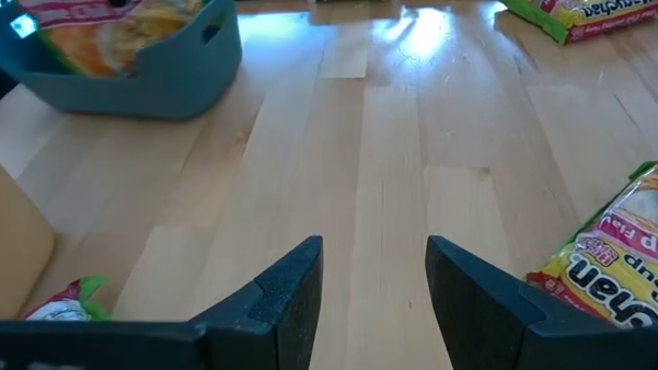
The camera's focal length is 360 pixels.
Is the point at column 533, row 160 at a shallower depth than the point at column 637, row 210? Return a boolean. false
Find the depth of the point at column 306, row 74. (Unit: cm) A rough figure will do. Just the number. 35
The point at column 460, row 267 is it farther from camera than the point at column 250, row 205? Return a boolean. false
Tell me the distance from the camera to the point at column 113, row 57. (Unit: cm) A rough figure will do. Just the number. 30
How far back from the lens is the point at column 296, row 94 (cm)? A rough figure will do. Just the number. 33
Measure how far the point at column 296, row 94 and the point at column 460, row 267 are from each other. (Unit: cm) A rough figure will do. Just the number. 28
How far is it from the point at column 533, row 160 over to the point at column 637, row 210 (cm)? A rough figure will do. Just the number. 8
